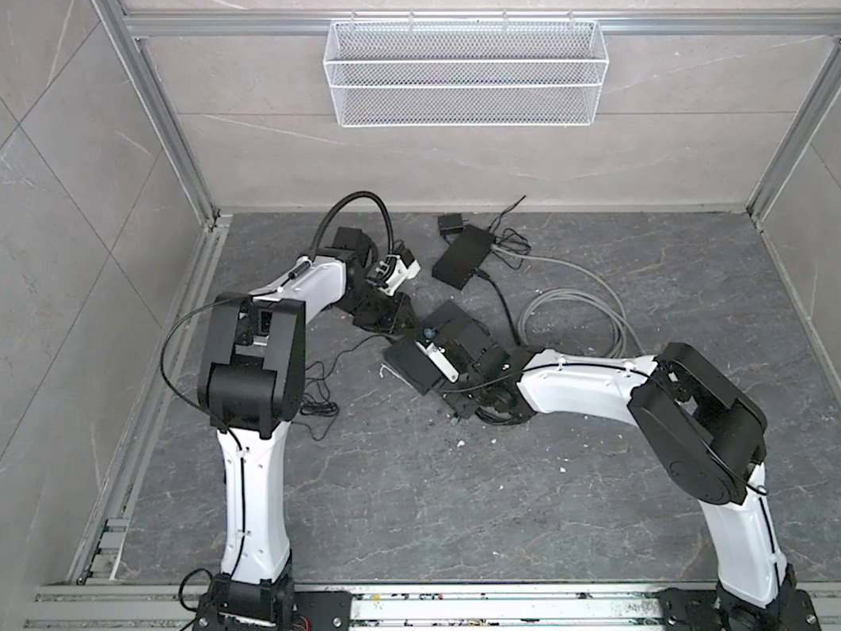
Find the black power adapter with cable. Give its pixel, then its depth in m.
(450, 224), 1.218 m
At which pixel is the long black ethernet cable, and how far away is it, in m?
(477, 270), 1.116 m
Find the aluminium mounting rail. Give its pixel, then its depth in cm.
(92, 621), 75.9 cm
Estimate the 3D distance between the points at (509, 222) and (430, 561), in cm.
66.6
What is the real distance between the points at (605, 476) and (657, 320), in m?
0.321
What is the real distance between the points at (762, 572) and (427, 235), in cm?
79.7
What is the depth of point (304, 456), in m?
0.899
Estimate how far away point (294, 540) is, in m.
0.819
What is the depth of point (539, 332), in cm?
104.2
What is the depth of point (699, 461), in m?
0.514
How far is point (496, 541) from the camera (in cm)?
81.8
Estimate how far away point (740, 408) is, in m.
0.550
